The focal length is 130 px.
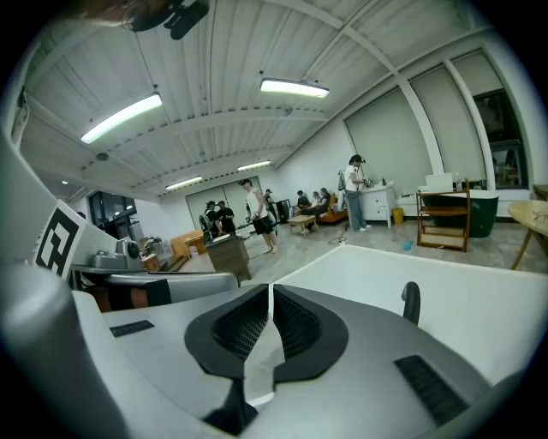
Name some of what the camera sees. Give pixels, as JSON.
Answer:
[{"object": "wooden rack", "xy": [445, 214]}]

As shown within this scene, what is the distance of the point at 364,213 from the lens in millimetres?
2341

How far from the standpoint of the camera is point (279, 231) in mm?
4292

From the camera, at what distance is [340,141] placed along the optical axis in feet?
9.11

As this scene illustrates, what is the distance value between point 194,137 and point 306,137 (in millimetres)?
2985

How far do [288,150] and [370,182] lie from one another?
287.6 centimetres

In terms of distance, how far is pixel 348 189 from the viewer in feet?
7.30

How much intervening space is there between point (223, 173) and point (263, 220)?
10.089 feet

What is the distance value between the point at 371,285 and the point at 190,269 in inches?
156.07

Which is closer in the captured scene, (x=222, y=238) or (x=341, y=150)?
(x=222, y=238)

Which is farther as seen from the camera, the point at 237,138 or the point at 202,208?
the point at 202,208

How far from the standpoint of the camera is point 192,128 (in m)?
1.63

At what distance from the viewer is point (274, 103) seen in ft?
6.35

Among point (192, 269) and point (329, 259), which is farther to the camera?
point (192, 269)

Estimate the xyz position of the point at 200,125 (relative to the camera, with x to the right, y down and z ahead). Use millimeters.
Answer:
(-1173, -1534, 1671)

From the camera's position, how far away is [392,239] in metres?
1.56

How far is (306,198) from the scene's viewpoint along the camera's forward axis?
4.62m

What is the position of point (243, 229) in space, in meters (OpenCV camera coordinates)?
(-1.202, 0.365, 5.181)
